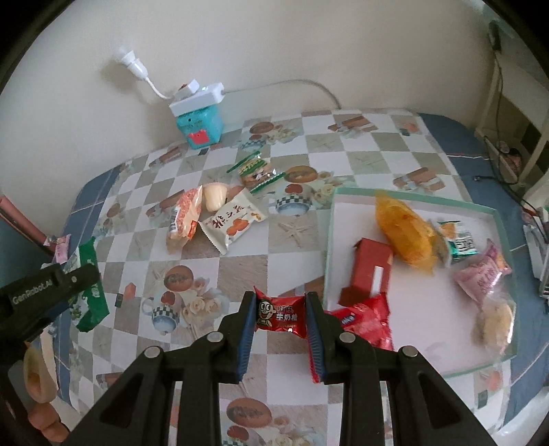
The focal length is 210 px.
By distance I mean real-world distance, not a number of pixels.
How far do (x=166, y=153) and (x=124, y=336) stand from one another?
0.421 metres

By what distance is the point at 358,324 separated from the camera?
0.163 meters

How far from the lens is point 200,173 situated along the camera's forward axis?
37.1cm

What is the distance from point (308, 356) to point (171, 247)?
0.232 meters

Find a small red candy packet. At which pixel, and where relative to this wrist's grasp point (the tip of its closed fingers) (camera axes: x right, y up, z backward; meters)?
(280,314), offset (0.000, -0.006, 0.012)

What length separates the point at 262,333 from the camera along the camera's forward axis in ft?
0.734

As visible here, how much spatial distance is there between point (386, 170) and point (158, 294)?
0.405 m

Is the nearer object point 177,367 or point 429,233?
point 177,367

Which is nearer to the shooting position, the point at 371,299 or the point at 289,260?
the point at 371,299

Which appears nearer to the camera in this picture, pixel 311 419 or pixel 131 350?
pixel 311 419

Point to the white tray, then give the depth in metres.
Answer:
(429, 343), 0.177 metres

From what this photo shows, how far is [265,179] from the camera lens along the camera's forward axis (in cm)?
31.1

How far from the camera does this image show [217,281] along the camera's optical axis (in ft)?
0.862

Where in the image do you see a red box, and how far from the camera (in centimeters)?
(372, 271), 20.6 centimeters

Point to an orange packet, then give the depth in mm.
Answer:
[405,233], 201 mm

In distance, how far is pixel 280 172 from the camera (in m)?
0.332

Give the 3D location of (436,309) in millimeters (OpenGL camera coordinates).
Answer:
(191, -81, -192)

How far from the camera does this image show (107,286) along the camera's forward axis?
0.290m

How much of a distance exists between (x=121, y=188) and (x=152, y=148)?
0.141 meters

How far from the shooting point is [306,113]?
1.317ft

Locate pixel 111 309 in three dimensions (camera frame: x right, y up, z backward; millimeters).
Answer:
(-290, -117, -267)
